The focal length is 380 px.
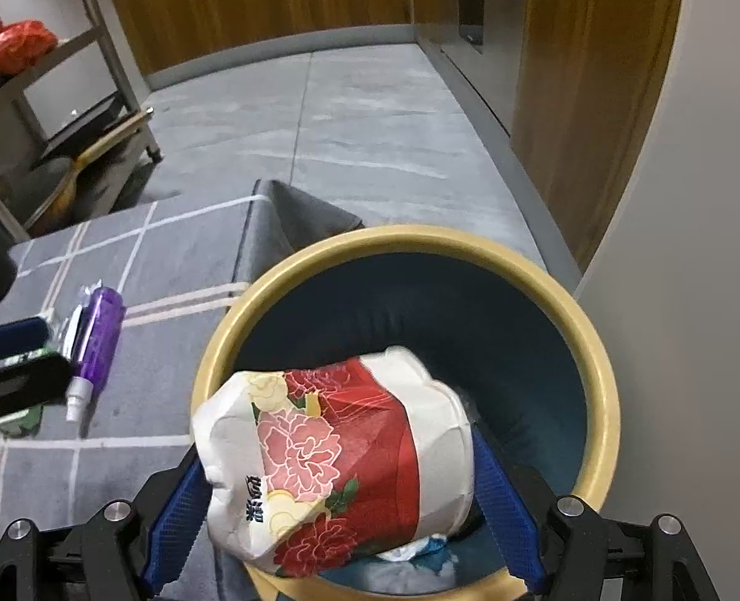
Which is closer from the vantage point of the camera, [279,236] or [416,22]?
[279,236]

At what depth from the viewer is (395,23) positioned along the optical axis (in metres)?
1.27

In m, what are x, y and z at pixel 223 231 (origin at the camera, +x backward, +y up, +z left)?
(-0.341, 0.069, 0.139)

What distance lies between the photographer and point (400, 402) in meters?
0.10

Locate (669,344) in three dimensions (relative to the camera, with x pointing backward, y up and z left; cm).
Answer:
(-16.9, -2.0, -17.5)

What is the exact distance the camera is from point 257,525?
8.5cm

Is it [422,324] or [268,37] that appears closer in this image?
[422,324]

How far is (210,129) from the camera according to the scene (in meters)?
0.98

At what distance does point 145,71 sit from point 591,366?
1.91m

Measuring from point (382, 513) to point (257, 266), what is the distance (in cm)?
26.0

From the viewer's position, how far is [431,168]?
0.76 metres

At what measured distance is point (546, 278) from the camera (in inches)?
9.44

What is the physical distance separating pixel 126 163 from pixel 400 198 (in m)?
0.65

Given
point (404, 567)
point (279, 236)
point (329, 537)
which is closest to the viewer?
point (329, 537)

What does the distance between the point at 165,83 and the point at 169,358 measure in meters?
1.69

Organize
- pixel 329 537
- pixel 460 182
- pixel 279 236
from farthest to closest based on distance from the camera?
pixel 460 182 → pixel 279 236 → pixel 329 537

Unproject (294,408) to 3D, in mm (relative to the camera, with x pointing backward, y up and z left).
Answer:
(-102, -30, 21)

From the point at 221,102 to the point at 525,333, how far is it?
1.27 metres

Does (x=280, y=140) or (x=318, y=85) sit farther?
(x=318, y=85)

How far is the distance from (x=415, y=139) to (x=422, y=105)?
20.8cm

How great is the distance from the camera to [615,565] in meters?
0.05

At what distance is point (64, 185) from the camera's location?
522mm

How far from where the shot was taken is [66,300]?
0.32 meters
